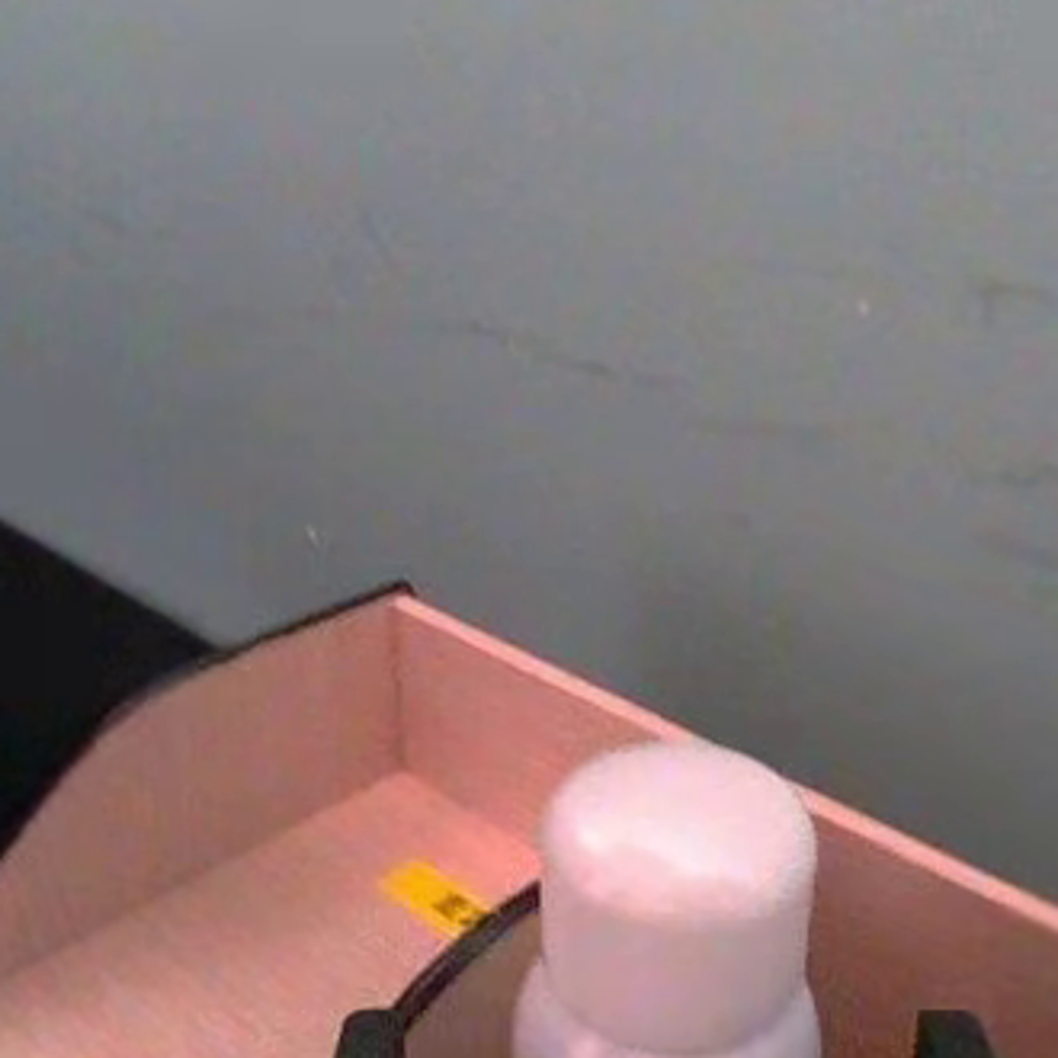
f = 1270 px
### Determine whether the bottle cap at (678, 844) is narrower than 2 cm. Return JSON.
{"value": false}

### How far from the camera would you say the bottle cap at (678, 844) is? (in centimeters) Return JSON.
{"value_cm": 15.3}

